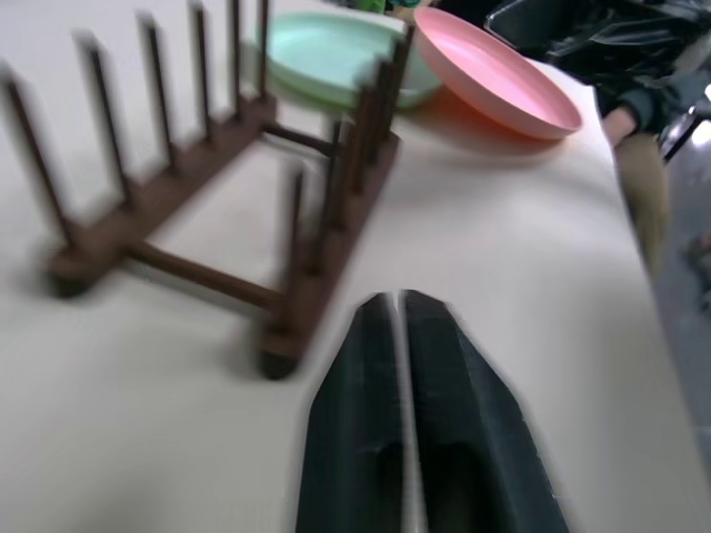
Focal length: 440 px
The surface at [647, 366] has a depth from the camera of 23 centimeters.
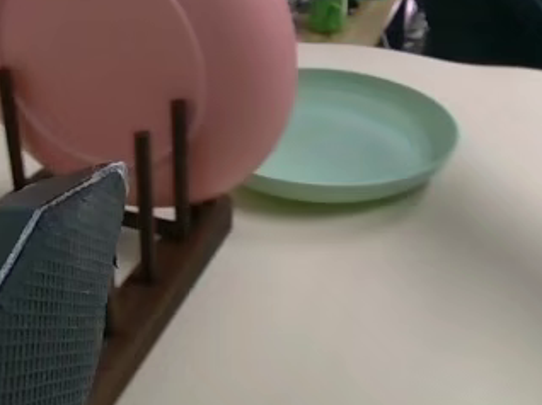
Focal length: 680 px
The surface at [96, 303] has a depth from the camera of 9 centimeters.
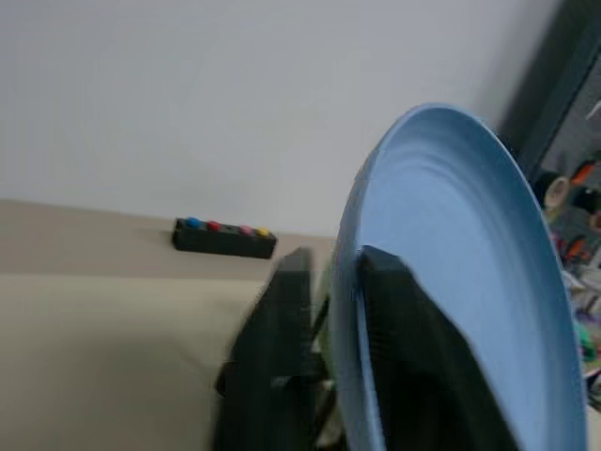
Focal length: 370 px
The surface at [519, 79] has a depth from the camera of 92 centimeters.
